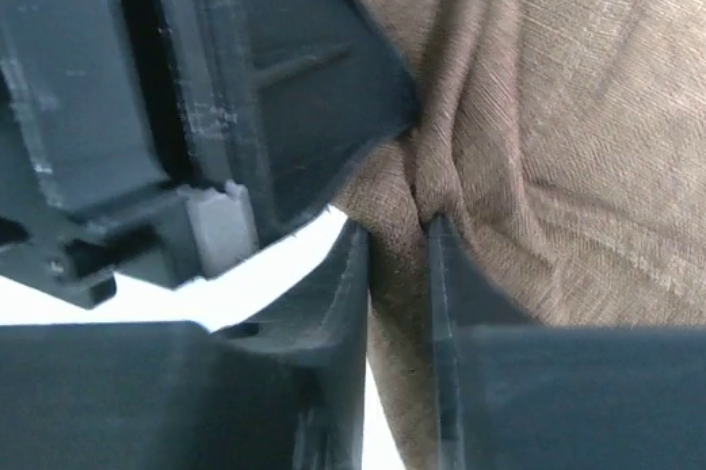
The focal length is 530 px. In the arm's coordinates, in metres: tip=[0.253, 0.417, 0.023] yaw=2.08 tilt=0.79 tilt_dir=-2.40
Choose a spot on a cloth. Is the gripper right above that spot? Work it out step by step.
Cloth: pixel (618, 8)
Spot straight below the gripper: (403, 230)
Offset right in the image ~ 0.056 m
Offset up in the image ~ 0.058 m
Image right, in the arm's axes = (cos(yaw), sin(yaw)) = (cos(2.08), sin(2.08)) = (-0.487, 0.873)
Image up, in the arm's axes = (-sin(yaw), cos(yaw)) = (-0.873, -0.487)
Move = offset right * image right + offset up * image up = 0.056 * (-0.487, 0.873) + 0.058 * (-0.873, -0.487) = (-0.078, 0.021) m
Goal = tip + move = (0.253, 0.417) + (-0.078, 0.021) = (0.175, 0.438) m
Distance to move = sqrt((-0.078)**2 + 0.021**2) = 0.081 m
Lined up (within 0.02 m)? 0.081 >= 0.02, so no
